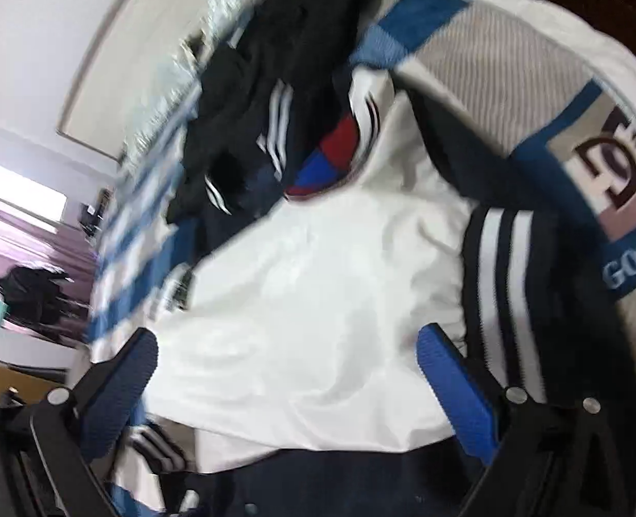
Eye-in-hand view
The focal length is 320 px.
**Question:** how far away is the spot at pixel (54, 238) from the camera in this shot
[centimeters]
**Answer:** around 335.0 cm

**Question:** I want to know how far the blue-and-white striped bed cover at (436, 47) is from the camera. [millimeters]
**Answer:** around 270 mm

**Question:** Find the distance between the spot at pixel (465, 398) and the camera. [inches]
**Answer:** around 3.0 in

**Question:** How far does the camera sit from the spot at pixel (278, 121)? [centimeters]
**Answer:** around 33.7 cm

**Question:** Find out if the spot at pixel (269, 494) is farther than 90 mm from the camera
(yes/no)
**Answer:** yes

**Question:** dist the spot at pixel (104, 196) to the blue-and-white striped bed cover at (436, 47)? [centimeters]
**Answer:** around 242.0 cm

